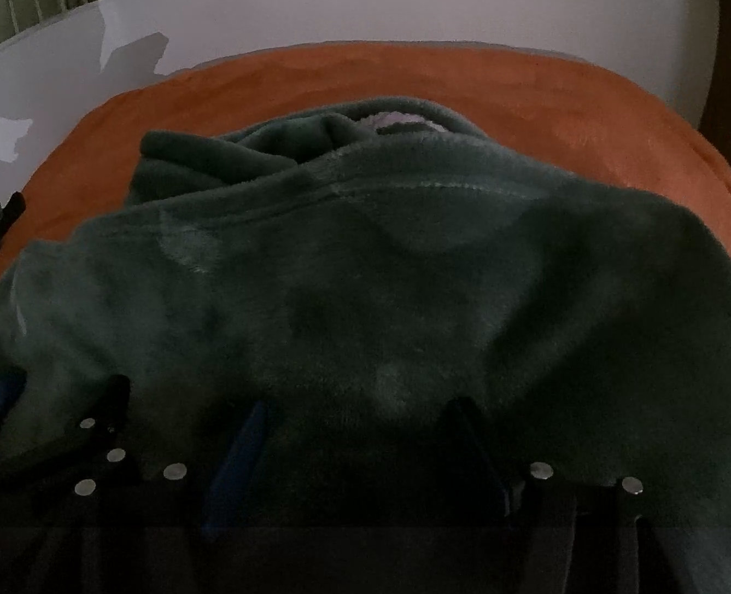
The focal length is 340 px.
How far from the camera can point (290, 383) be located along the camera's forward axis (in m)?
0.109

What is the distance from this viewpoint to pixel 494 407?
104 millimetres

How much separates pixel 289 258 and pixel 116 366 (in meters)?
0.087

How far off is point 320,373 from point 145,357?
0.239 ft

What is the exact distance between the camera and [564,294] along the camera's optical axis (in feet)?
0.362

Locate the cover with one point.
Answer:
(632, 126)

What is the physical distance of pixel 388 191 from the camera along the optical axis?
0.116 meters

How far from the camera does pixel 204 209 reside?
122 millimetres

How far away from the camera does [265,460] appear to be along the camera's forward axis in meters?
0.095

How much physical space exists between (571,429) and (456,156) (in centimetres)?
10.4

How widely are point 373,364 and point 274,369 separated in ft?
0.112

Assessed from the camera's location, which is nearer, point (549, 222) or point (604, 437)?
point (604, 437)

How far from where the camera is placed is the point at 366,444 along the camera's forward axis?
10.0 centimetres

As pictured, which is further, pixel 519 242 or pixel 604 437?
pixel 519 242

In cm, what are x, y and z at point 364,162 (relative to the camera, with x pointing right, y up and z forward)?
(0.0, 4.9, 11.5)

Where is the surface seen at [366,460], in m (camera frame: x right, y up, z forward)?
(0.001, -0.051, 0.097)

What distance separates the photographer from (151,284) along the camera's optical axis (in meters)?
0.120
